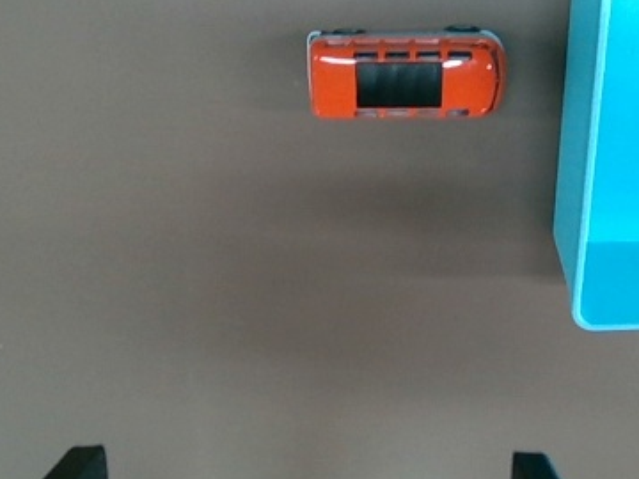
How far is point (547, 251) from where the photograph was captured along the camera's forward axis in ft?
1.634

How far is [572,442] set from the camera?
0.573 meters

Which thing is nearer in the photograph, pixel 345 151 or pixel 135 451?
pixel 345 151

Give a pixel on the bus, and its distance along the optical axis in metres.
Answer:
(405, 77), 0.400 metres

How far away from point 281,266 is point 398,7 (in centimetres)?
20.8

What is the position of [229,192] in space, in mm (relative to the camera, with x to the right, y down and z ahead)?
(-64, -34, 502)

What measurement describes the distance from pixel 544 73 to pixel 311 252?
0.209m

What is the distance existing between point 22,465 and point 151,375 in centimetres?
16.9

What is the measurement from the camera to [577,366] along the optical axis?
21.25 inches

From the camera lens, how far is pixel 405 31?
44.1cm

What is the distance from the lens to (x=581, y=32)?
37.4cm

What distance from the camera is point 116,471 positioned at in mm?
631

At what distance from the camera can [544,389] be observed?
1.811 ft

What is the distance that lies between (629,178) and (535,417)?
0.715ft

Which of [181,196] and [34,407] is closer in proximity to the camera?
[181,196]

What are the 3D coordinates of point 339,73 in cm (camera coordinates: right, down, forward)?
(1.2, -9.8, 40.3)

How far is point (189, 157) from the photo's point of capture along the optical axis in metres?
0.493

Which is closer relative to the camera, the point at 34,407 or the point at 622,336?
the point at 622,336
